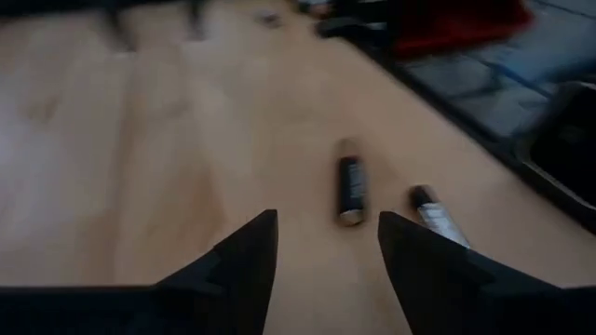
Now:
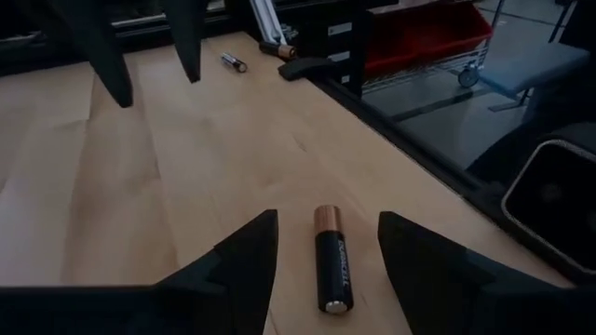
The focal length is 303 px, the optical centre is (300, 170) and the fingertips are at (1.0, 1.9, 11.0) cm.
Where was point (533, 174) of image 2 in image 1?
[562, 118]
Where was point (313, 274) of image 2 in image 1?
[330, 192]
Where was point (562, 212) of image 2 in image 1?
[586, 156]
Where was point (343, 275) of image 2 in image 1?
[358, 190]
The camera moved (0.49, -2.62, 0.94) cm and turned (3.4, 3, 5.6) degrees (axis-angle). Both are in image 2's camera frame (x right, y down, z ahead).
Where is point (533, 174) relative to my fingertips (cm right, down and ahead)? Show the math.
Match in image 1: (562, 118)
Lens distortion: small
Corrected for the turn = (562, 118) rotated by (-3.4, -3, -5.6) degrees = (528, 115)
Parallax in y = 115 - 174 = -59 px
Pixels from centre = 115 - 170 = -55 px
Depth = (focal length * move down - pixels from centre * move ahead) / parallax = (303 * (-2.62) - (-55) * 0.94) / (-59) = (-793.86 - (-51.7)) / (-59) = -742.16 / (-59) = 12.6 cm
Right of the camera = (x - centre x) * depth / focal length = (533 - 300) * 12.6 / 303 = 9.7 cm
Down from the camera = (y - centre y) * depth / focal length = (174 - 170) * 12.6 / 303 = 0.2 cm
Offset = (right, down, depth) - fingertips = (9.7, 0.2, 12.6) - (1.0, 1.9, 11.0) = (8.7, -1.7, 1.6) cm
If I closed now, would that point be between the fingertips? no
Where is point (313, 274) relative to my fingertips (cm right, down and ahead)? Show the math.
Match in image 1: (330, 192)
Lens distortion: small
Corrected for the turn = (330, 192) rotated by (-3.4, -3, -5.6) degrees = (317, 208)
Parallax in y = 208 - 274 = -66 px
Pixels from centre = 208 - 170 = 38 px
Depth = (focal length * move down - pixels from centre * move ahead) / parallax = (303 * (-2.62) - 38 * 0.94) / (-66) = (-793.86 - 35.72) / (-66) = -829.58 / (-66) = 12.6 cm
Right of the camera = (x - centre x) * depth / focal length = (313 - 300) * 12.6 / 303 = 0.5 cm
Down from the camera = (y - centre y) * depth / focal length = (274 - 170) * 12.6 / 303 = 4.3 cm
Offset = (right, down, depth) - fingertips = (0.5, 4.3, 12.6) - (1.0, 1.9, 11.0) = (-0.5, 2.4, 1.6) cm
If I closed now, would that point be between the fingertips? no
